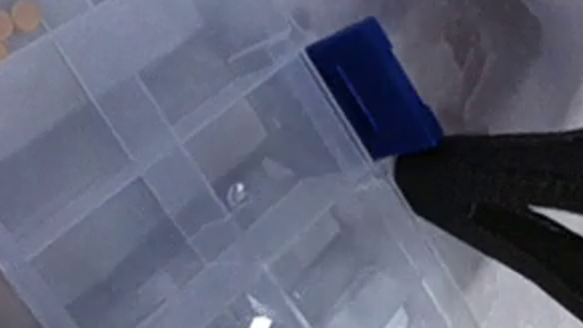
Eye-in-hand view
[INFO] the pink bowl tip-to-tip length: not in the image
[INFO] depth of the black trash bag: black trash bag not visible
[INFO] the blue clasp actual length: 2.9 cm
